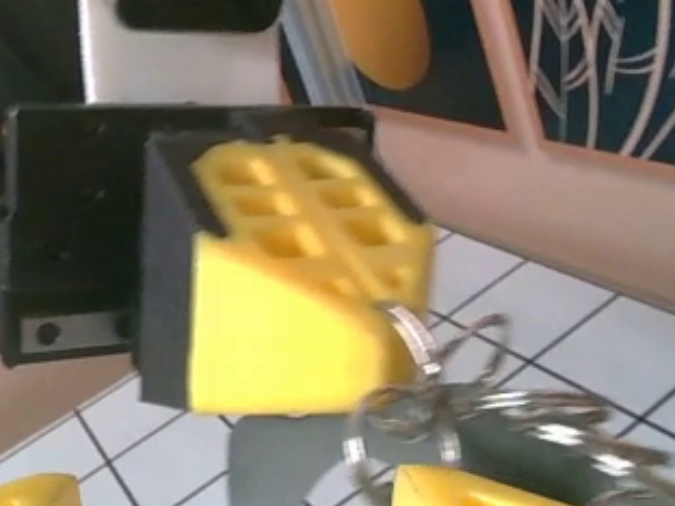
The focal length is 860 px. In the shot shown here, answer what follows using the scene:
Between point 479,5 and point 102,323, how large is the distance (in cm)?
56.9

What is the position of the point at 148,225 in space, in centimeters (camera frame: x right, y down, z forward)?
(-4.0, -0.6, 17.7)

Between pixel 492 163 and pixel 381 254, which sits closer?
pixel 381 254

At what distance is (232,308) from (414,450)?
3.8 centimetres

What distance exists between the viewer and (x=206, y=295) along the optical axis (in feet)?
0.50

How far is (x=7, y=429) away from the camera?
0.83 metres

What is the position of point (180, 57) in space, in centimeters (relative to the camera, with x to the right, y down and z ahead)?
(-3.7, -4.6, 19.5)

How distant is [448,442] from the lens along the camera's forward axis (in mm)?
139

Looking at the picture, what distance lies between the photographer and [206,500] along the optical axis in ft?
2.16

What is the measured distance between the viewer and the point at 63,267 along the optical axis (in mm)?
194

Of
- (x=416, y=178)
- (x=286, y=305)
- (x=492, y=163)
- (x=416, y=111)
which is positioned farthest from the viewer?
(x=416, y=178)

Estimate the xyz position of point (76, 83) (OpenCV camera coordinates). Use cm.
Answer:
(-7.9, -5.2, 24.9)

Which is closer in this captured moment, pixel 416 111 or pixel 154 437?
pixel 154 437

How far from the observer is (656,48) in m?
0.59

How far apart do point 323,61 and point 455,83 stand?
18.2 centimetres

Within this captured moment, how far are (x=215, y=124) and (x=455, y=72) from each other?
609 mm

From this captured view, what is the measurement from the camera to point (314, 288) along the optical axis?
0.15m

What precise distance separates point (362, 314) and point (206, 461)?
58.4 cm

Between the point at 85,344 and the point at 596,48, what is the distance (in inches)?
20.35

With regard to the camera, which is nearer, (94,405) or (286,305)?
(286,305)

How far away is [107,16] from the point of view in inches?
7.08

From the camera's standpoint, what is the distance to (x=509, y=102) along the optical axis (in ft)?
2.44

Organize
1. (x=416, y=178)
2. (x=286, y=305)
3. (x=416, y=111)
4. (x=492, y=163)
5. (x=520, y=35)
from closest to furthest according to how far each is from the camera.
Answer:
(x=286, y=305) < (x=520, y=35) < (x=492, y=163) < (x=416, y=111) < (x=416, y=178)
